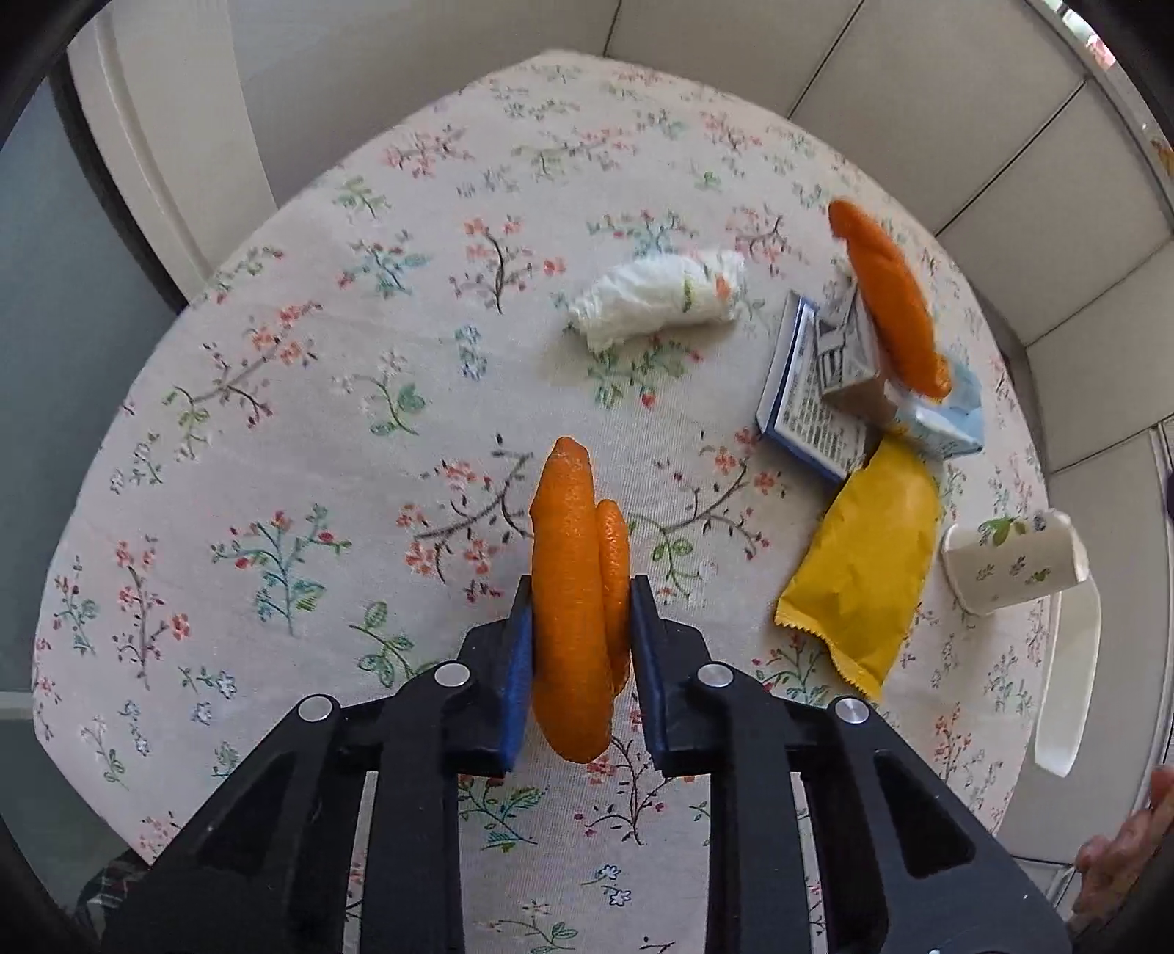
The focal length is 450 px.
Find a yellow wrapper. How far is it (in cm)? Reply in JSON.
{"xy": [863, 566], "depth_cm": 15.9}
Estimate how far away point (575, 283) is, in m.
0.18
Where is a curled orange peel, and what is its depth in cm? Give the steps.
Location: (569, 588)
Edge pixels: (532, 601), (603, 600)
Size in pixels = √((603 - 532)² + (601 - 600)²) = 71 px
Real size ≈ 1.6 cm
Distance = focal length · real size / size in pixels = 450 · 1.6 / 71 = 10.1 cm
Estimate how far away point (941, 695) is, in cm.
16.7
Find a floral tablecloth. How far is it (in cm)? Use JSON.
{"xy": [294, 441], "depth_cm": 14.1}
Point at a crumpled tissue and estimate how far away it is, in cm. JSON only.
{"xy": [661, 298], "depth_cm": 16.2}
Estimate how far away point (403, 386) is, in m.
0.15
